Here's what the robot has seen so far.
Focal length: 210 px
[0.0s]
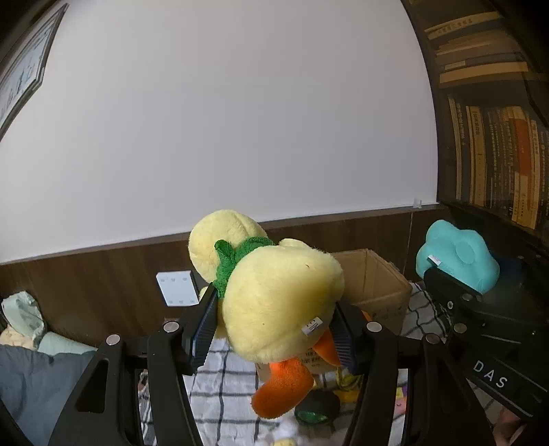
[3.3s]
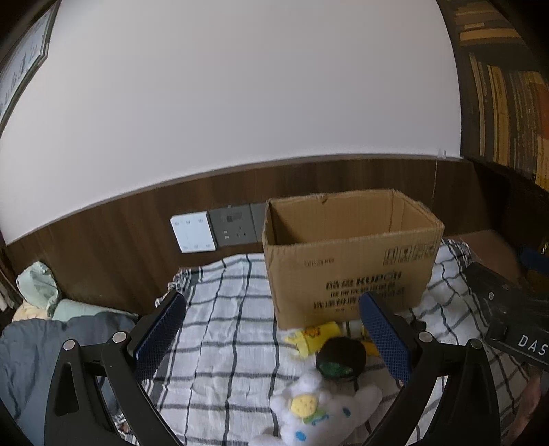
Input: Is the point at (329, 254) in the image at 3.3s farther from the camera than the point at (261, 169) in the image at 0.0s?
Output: no
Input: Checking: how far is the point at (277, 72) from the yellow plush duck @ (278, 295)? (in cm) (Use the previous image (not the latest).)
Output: about 43.3 cm
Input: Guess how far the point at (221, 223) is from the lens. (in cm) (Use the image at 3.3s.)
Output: about 42.3 cm
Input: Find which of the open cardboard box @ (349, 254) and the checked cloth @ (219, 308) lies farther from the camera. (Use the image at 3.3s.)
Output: the checked cloth
